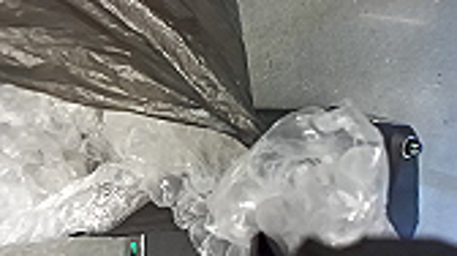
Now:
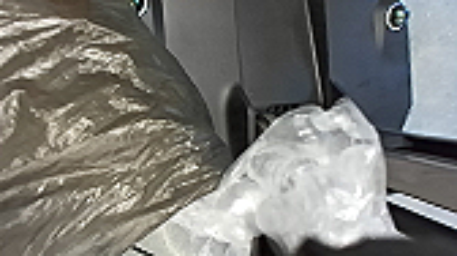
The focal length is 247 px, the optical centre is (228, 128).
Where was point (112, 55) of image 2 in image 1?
out of view
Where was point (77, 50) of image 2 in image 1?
out of view
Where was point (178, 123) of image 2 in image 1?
out of view
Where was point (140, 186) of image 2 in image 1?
out of view
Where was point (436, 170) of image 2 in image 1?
out of view
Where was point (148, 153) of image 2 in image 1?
out of view
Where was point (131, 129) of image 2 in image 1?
out of view
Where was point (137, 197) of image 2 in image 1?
out of view
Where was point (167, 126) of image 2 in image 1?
out of view
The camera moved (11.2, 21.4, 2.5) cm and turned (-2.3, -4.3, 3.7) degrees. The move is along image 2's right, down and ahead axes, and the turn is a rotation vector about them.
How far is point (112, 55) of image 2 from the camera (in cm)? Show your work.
Match in image 1: out of view, so can't triangulate
Estimated depth ≈ 13.7 cm
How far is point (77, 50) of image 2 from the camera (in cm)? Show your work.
Match in image 1: out of view, so can't triangulate
Estimated depth ≈ 13.1 cm
